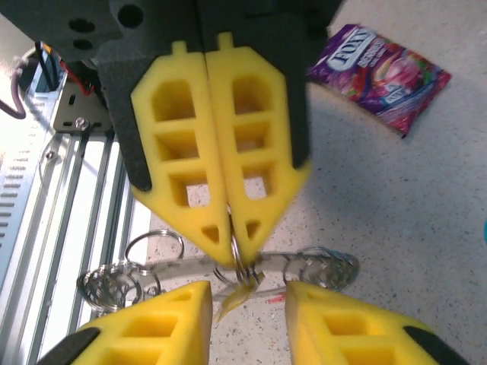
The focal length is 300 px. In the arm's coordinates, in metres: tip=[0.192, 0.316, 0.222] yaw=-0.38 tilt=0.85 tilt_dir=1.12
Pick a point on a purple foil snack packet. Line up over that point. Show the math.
Purple foil snack packet: pixel (391, 81)
Spot straight below the gripper: (232, 304)
Offset right in the picture ~ 0.195 m
Offset up in the picture ~ 0.256 m
Picture right, in the arm's axes = (cos(yaw), sin(yaw)) = (cos(-0.38), sin(-0.38)) = (0.929, -0.371)
Picture up, in the arm's axes = (-sin(yaw), cos(yaw)) = (0.371, 0.929)
Move = offset right * picture right + offset up * picture up = 0.195 * (0.929, -0.371) + 0.256 * (0.371, 0.929) = (0.276, 0.165) m
Goal = tip + move = (0.192, 0.316) + (0.276, 0.165) = (0.468, 0.481) m
Length of the move = sqrt(0.276**2 + 0.165**2) = 0.322 m
Already lined up (within 0.02 m)? 0.322 >= 0.02, so no
